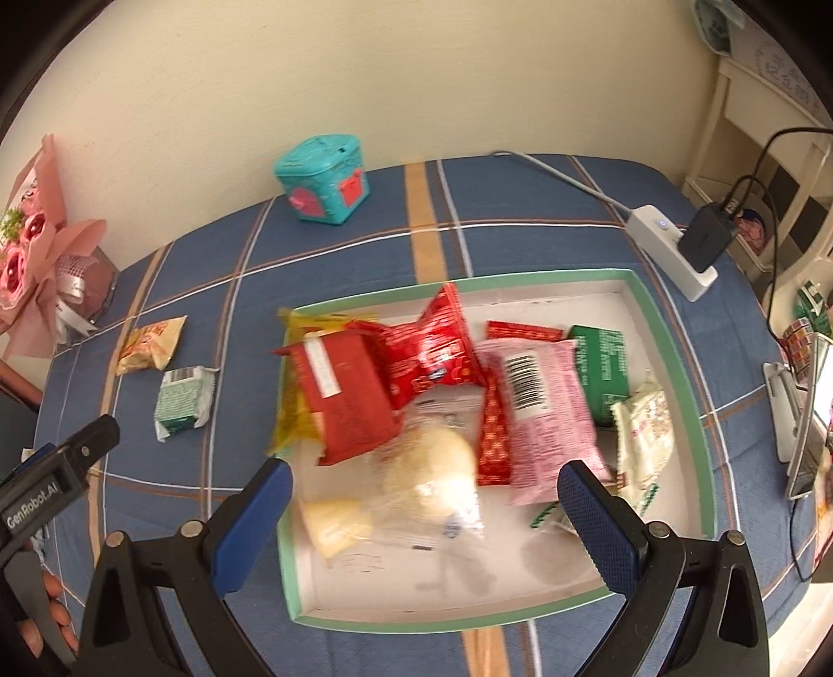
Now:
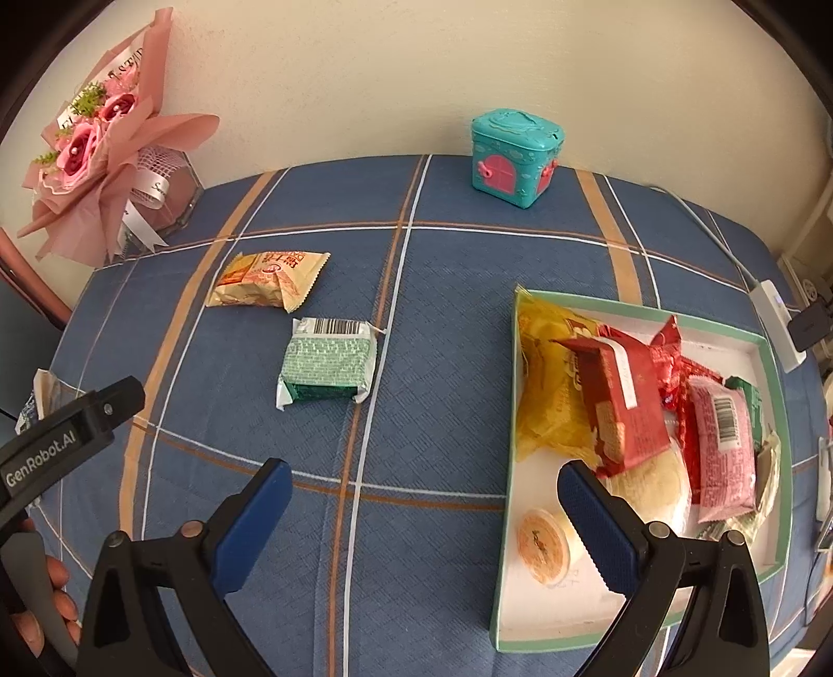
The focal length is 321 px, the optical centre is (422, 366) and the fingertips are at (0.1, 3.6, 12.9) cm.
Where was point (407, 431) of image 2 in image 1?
[234, 443]
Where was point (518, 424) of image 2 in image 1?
[282, 424]
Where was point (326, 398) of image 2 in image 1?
[187, 427]
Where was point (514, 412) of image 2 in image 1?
[278, 414]
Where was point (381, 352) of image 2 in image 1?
[217, 385]
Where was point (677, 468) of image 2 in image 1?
[431, 449]
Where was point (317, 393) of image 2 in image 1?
[178, 425]
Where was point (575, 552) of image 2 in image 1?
[342, 538]
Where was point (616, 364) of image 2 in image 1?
[309, 359]
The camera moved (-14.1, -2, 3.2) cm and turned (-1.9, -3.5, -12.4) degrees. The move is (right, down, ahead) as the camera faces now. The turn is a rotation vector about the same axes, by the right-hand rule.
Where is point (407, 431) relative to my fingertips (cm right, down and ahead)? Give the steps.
Match in image 1: (234, 443)
Lens distortion: too large to triangulate
Estimated depth ≈ 20.4 cm
Right of the camera = (x - centre x) * depth / focal length = (407 - 422) * 20.4 / 321 = -1.0 cm
Down from the camera = (y - centre y) * depth / focal length = (431 - 366) * 20.4 / 321 = 4.1 cm
Offset = (right, down, depth) - fingertips = (-1.0, 4.1, 20.4) - (0.1, 3.6, 12.9) = (-1.1, 0.5, 7.5) cm
Would the fingertips close on that exact spot? no
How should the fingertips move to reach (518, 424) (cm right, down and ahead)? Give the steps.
Match in image 1: (282, 424)
Lens distortion: too large to triangulate
Estimated depth ≈ 17.1 cm
Right of the camera ≈ 5.4 cm
Down from the camera ≈ 3.2 cm
Offset = (right, down, depth) - fingertips = (5.4, 3.2, 17.1) - (0.1, 3.6, 12.9) = (5.3, -0.4, 4.2) cm
Would the fingertips close on that exact spot? no
